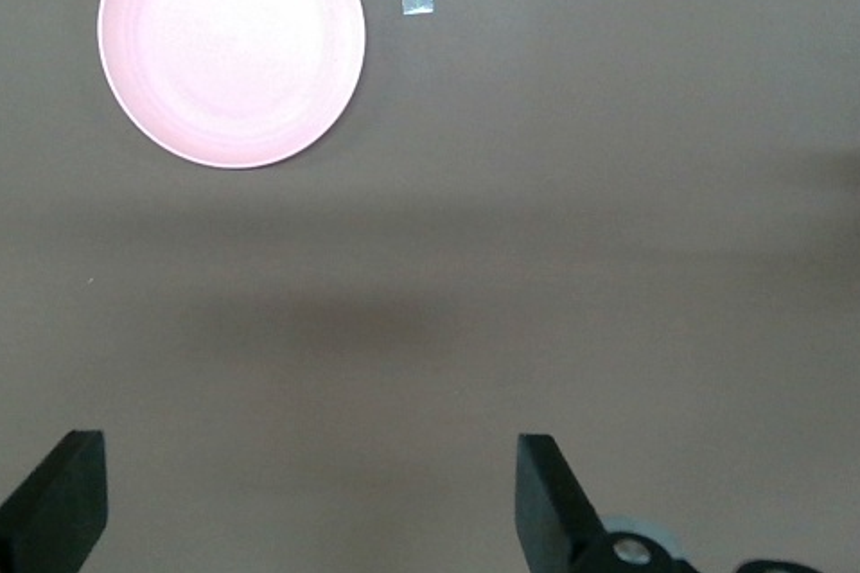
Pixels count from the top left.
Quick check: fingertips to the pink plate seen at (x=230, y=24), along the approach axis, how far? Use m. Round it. 0.39 meters
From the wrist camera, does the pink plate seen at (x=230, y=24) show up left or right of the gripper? left
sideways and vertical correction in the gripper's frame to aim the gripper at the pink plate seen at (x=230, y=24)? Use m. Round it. 0.09 meters left, 0.15 meters up
